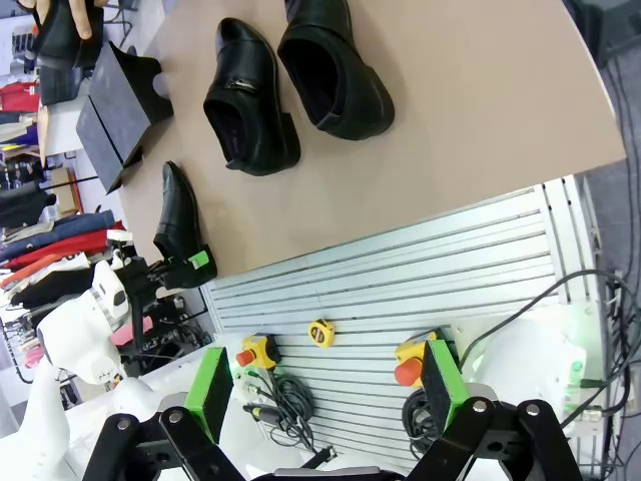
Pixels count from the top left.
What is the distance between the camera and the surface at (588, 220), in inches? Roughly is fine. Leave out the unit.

15

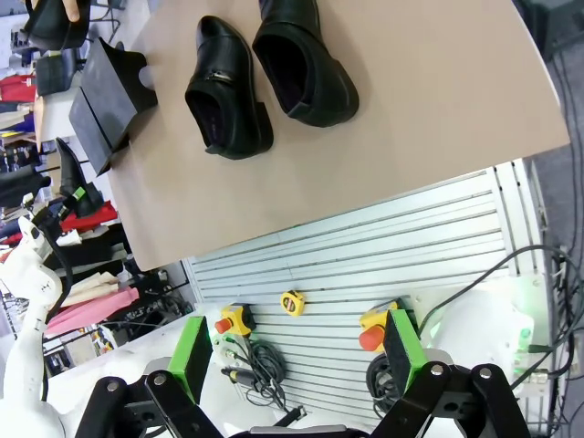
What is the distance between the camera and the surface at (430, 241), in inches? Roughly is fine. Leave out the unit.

20

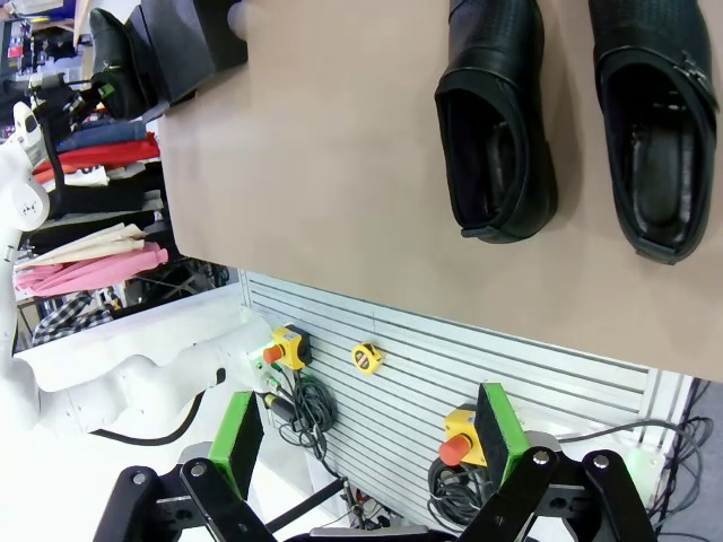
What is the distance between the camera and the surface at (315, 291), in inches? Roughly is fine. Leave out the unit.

34

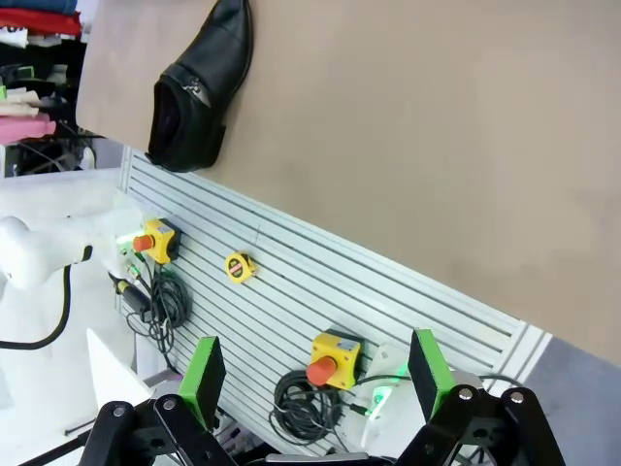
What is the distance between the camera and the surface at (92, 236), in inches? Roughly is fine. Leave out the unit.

28

